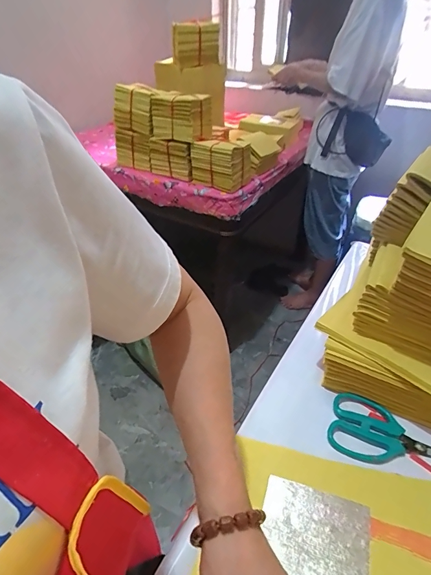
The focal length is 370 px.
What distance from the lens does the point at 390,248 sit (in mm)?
525

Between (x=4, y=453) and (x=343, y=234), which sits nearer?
(x=4, y=453)

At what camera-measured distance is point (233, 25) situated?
204.3cm

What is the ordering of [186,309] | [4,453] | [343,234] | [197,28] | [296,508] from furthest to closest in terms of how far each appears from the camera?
[343,234]
[197,28]
[296,508]
[186,309]
[4,453]

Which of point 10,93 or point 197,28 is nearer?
point 10,93

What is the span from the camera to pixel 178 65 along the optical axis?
1420mm

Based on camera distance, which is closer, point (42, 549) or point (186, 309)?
point (42, 549)

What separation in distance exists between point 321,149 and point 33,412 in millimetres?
1511

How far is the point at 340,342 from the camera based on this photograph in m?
0.472

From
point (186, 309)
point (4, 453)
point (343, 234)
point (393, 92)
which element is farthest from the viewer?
point (393, 92)

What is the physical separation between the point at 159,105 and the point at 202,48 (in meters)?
0.363

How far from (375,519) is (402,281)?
0.246 m

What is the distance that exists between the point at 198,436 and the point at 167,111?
46.76 inches

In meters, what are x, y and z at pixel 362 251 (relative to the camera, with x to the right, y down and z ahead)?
(0.319, -0.078, 0.790)

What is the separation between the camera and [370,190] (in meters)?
1.885

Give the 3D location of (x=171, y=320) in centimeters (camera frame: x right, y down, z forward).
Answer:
(-4.2, 3.1, 35.1)

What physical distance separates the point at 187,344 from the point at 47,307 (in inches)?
6.49

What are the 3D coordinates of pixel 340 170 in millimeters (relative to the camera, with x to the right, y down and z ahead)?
(499, -466, 1456)

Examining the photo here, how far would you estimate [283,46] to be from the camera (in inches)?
73.69

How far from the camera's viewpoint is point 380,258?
1.797 ft

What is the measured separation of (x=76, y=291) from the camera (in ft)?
0.629

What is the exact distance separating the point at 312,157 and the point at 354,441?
132.5 centimetres

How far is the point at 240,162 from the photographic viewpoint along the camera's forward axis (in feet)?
3.949
